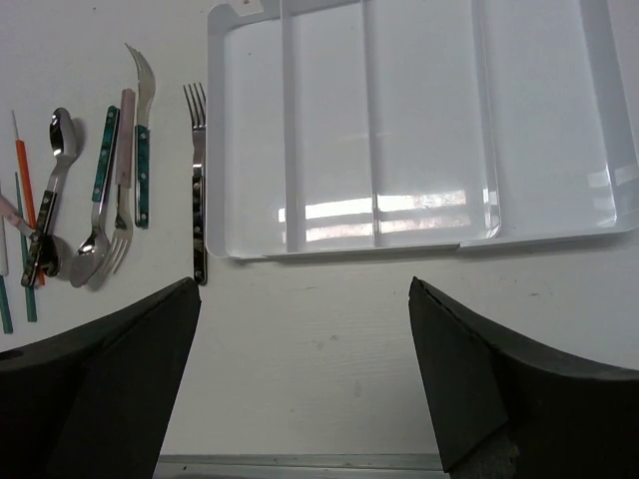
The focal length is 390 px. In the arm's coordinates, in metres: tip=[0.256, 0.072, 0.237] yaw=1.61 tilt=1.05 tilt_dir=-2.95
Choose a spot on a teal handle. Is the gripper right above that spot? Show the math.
Teal handle: at (107, 147)
Going straight down, the gripper lands at: (375, 295)
Gap right in the image ≈ -0.306 m
Gap up in the image ≈ 0.169 m
Image right, in the arm's axes = (cos(yaw), sin(yaw)) = (cos(1.61), sin(1.61)) = (-0.039, 0.999)
Image up, in the arm's axes = (-sin(yaw), cos(yaw)) = (-0.999, -0.039)
Move = gap right × image right + gap up × image up = -0.306 × (-0.039, 0.999) + 0.169 × (-0.999, -0.039) = (-0.157, -0.312) m
New position = tip + move = (0.256, 0.072) + (-0.157, -0.312) = (0.099, -0.240) m
Length of the move = √((-0.157)² + (-0.312)²) = 0.349 m
Lined up (within 0.02 m)? 0.349 ≥ 0.02, so no
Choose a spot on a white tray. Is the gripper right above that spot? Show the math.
White tray: at (371, 122)
Going straight down, the gripper lands at: (375, 295)
Gap right in the image ≈ 0.000 m
Gap up in the image ≈ 0.167 m
Image right, in the arm's axes = (cos(yaw), sin(yaw)) = (cos(1.61), sin(1.61)) = (-0.039, 0.999)
Image up, in the arm's axes = (-sin(yaw), cos(yaw)) = (-0.999, -0.039)
Move = gap right × image right + gap up × image up = 0.000 × (-0.039, 0.999) + 0.167 × (-0.999, -0.039) = (-0.167, -0.007) m
New position = tip + move = (0.256, 0.072) + (-0.167, -0.007) = (0.089, 0.065) m
Length of the move = √((-0.167)² + (-0.007)²) = 0.167 m
Lined up (within 0.02 m)? 0.167 ≥ 0.02, so no
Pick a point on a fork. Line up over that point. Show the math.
Fork: at (196, 100)
Going straight down, the gripper lands at: (375, 295)
Gap right in the image ≈ -0.196 m
Gap up in the image ≈ 0.216 m
Image right, in the arm's axes = (cos(yaw), sin(yaw)) = (cos(1.61), sin(1.61)) = (-0.039, 0.999)
Image up, in the arm's axes = (-sin(yaw), cos(yaw)) = (-0.999, -0.039)
Move = gap right × image right + gap up × image up = -0.196 × (-0.039, 0.999) + 0.216 × (-0.999, -0.039) = (-0.208, -0.204) m
New position = tip + move = (0.256, 0.072) + (-0.208, -0.204) = (0.048, -0.132) m
Length of the move = √((-0.208)² + (-0.204)²) = 0.291 m
Lined up before moving (within 0.02 m)? 0.291 ≥ 0.02, so no
